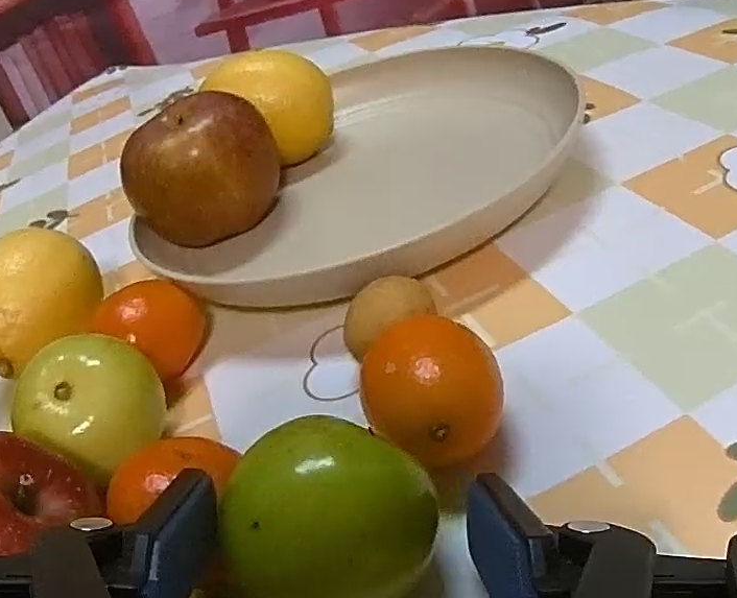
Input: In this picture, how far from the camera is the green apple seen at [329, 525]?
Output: 128 mm
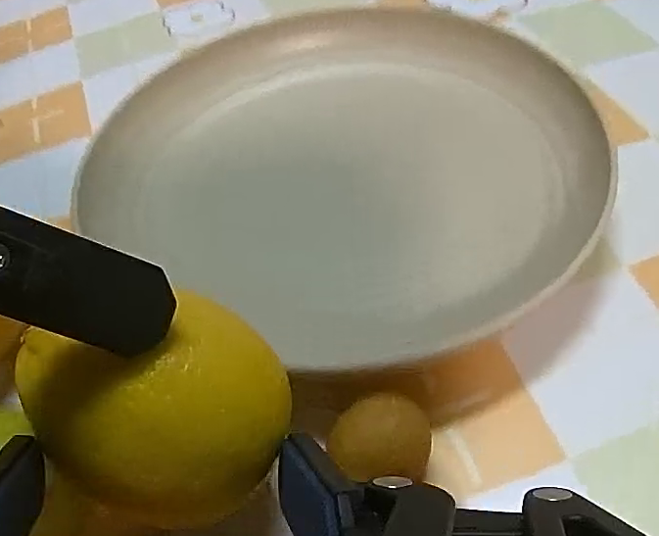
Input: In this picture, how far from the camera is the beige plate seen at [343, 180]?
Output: 277 mm
